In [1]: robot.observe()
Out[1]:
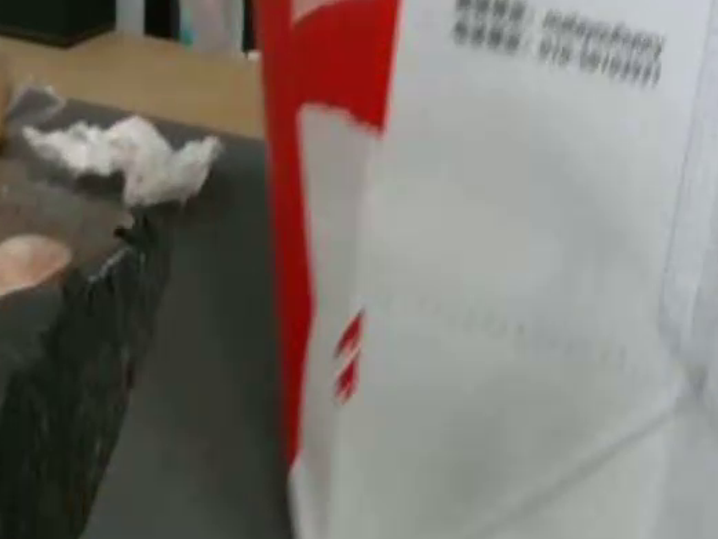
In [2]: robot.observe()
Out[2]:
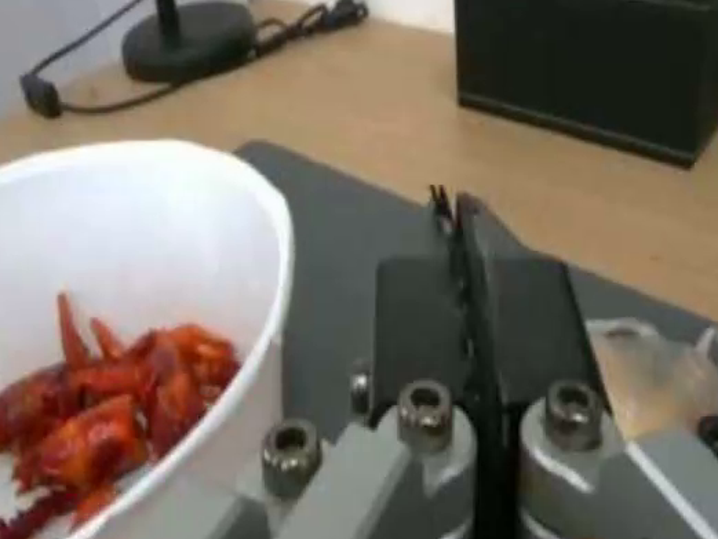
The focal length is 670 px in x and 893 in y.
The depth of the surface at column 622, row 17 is 0.434 m.
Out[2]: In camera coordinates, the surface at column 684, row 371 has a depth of 0.233 m.
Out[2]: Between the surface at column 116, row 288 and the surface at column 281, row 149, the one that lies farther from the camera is the surface at column 281, row 149.
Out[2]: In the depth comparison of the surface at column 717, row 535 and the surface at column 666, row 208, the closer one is the surface at column 717, row 535.
